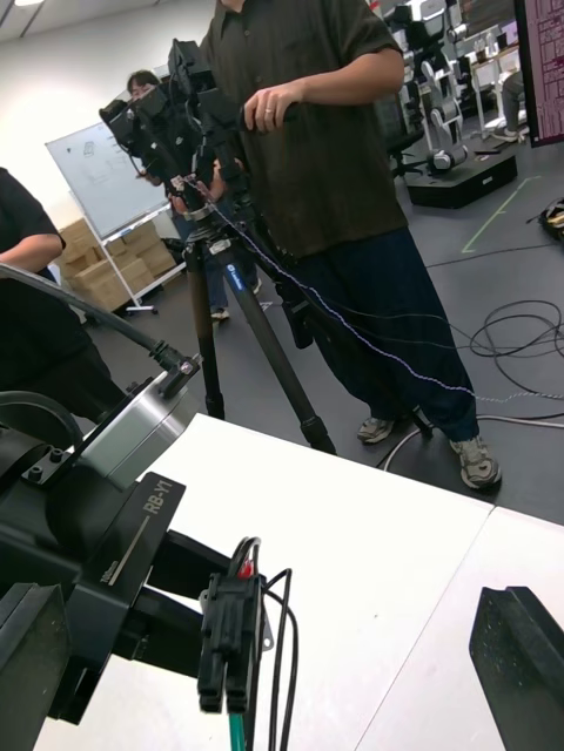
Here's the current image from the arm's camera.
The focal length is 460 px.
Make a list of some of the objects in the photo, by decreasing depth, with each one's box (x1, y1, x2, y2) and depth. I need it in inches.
1. cardboard box: [139, 242, 176, 278]; 203.9 in
2. cardboard box: [121, 258, 155, 293]; 198.5 in
3. cardboard box: [80, 272, 130, 311]; 193.5 in
4. cardboard box: [60, 219, 99, 246]; 190.2 in
5. whiteboard: [46, 122, 167, 239]; 165.2 in
6. black platform: [405, 154, 518, 209]; 131.9 in
7. black camera: [100, 40, 244, 192]; 34.1 in
8. black tripod: [106, 41, 374, 454]; 33.1 in

